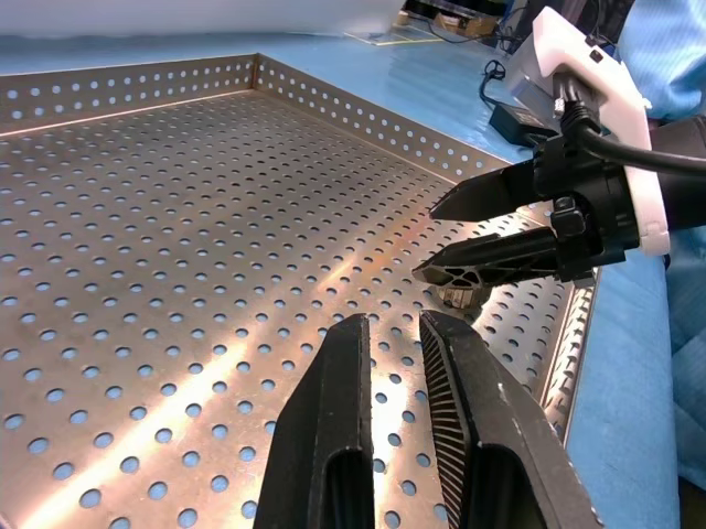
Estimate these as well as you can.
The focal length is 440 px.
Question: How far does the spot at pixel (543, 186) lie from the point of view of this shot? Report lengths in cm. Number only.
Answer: 21

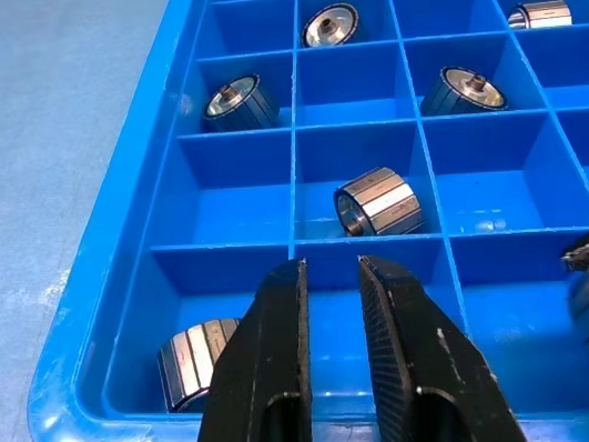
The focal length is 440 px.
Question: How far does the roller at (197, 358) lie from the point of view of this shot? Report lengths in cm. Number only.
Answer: 13

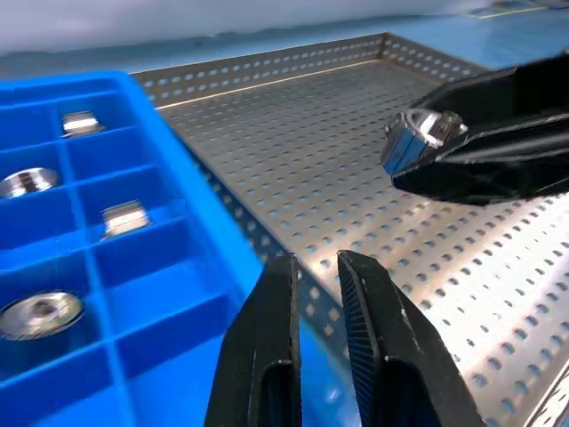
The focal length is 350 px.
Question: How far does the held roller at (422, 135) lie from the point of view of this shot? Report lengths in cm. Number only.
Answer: 12

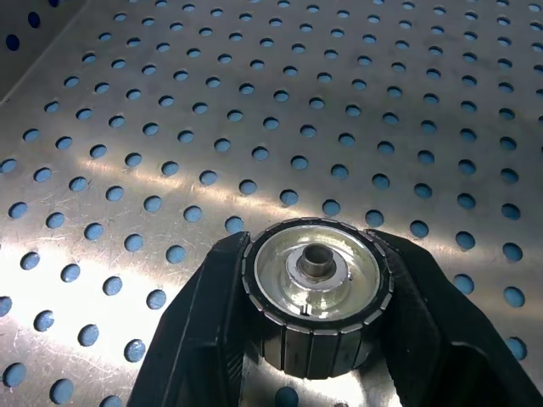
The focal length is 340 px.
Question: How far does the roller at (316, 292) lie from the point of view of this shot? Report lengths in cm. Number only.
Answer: 7

